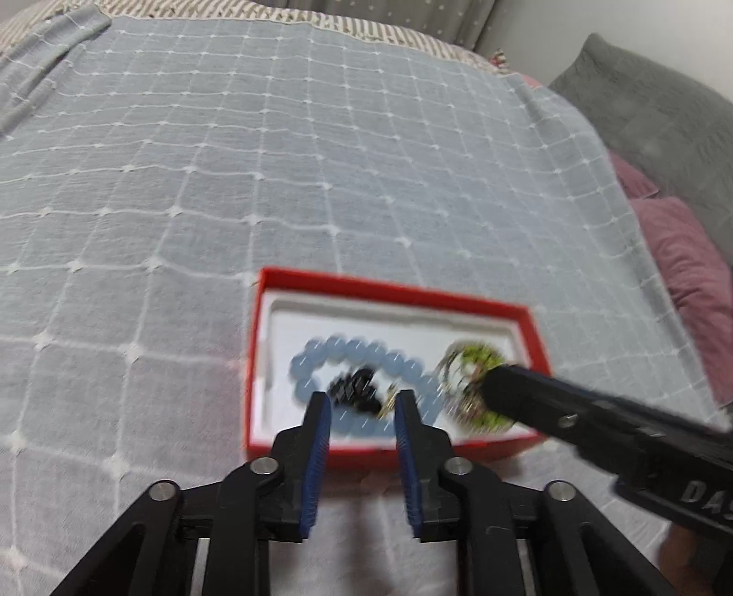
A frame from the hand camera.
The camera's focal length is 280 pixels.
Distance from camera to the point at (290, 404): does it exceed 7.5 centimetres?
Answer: yes
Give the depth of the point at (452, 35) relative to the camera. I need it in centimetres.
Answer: approximately 161.0 centimetres
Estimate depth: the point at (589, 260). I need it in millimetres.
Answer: approximately 460 millimetres
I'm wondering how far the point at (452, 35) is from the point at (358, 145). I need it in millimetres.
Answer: approximately 2013 millimetres
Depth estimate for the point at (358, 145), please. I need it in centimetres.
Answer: approximately 44.7 centimetres
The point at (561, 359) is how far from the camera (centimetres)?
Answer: approximately 29.1 centimetres
